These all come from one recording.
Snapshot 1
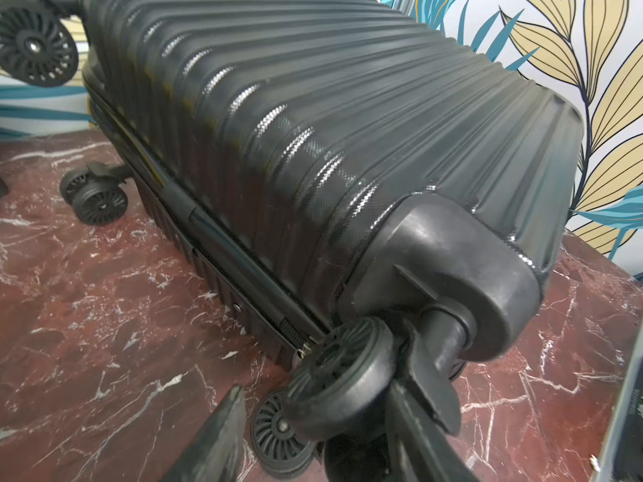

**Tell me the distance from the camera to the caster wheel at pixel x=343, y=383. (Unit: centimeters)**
8.9

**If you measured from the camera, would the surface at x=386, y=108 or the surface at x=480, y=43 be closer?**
surface at x=386, y=108

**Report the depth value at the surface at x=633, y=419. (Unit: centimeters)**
32.4

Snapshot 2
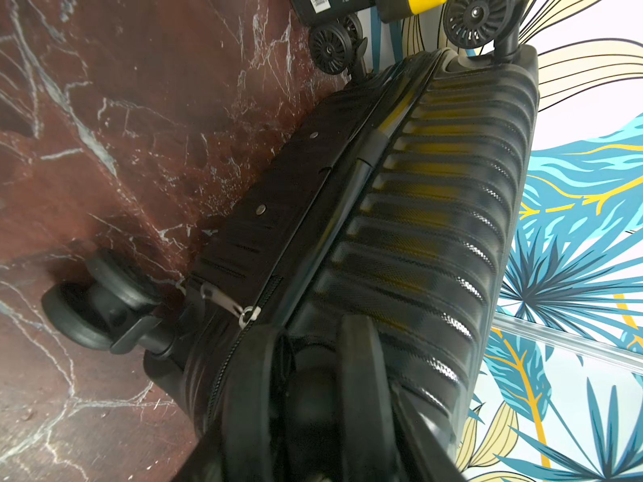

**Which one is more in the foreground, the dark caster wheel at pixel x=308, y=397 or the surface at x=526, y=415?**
dark caster wheel at pixel x=308, y=397

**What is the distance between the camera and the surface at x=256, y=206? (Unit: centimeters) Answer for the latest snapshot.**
22.3

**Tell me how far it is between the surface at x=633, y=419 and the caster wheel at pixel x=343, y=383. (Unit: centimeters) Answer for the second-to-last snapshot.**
45.4

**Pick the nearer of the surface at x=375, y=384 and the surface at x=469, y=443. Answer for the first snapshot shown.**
surface at x=375, y=384

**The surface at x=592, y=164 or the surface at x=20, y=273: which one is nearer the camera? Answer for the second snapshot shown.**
surface at x=20, y=273

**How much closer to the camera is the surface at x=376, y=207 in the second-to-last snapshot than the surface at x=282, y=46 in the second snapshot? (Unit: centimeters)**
17.1

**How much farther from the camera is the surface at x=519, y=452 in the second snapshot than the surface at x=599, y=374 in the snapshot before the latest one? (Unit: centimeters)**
27.2

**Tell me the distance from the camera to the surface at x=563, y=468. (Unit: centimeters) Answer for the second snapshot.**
59.1

